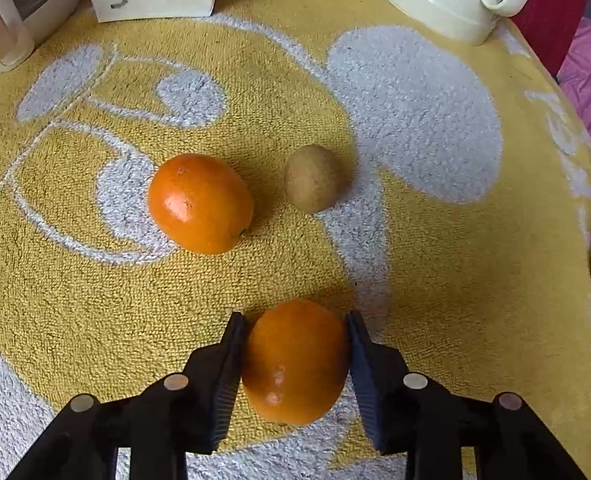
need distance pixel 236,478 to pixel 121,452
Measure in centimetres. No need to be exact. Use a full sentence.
From pixel 236,478 to pixel 121,452 it is 5 centimetres.
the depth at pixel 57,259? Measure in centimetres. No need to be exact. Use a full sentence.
The z-distance from the camera to pixel 57,259 is 12 centimetres.
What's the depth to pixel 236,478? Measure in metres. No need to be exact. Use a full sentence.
From the viewpoint of this photo, pixel 236,478 is 0.11 metres away.
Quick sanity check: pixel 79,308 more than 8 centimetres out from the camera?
Yes.
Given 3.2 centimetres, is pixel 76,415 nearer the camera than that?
No.
